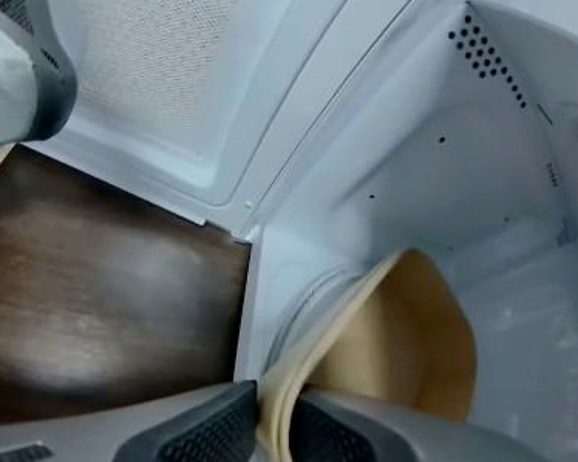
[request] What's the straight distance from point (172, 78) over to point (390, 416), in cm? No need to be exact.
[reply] Approximately 19 centimeters
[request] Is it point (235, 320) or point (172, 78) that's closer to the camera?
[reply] Point (172, 78)
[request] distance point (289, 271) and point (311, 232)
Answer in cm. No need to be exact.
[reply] Approximately 4 centimeters
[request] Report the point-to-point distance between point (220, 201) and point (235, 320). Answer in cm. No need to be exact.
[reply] Approximately 10 centimeters
